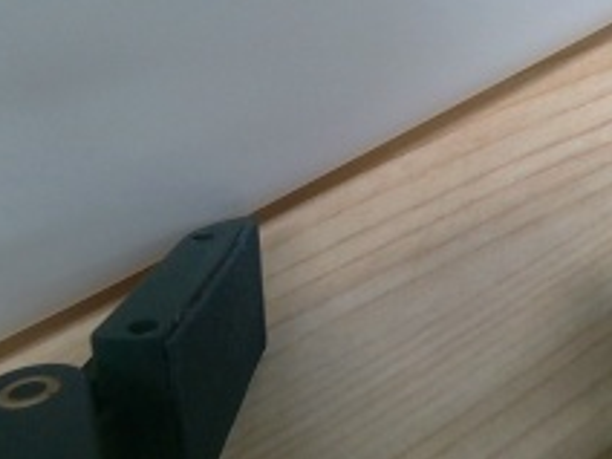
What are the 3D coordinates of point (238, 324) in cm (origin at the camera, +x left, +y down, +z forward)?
(0.9, 1.2, 8.4)

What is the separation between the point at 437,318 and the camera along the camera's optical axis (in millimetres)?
105

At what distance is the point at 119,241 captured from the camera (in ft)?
0.327

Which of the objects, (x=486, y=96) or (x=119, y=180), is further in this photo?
(x=486, y=96)

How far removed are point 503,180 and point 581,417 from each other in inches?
1.81

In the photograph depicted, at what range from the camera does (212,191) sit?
93 millimetres

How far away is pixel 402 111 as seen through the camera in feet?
0.360

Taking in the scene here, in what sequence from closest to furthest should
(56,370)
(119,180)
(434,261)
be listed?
(56,370) → (119,180) → (434,261)

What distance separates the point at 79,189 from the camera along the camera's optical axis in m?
0.087

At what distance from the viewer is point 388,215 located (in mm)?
116

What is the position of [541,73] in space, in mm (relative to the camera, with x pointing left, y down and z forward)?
(-51, -34, 129)

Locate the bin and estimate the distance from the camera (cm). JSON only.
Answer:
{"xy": [223, 56], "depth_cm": 8.2}

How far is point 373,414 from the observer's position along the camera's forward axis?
0.323 feet

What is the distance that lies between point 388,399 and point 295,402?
0.048 ft

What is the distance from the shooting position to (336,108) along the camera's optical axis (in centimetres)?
10.0

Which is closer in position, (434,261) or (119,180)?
(119,180)

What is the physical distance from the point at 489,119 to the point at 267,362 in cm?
6.5

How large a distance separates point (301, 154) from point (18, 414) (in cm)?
5.8
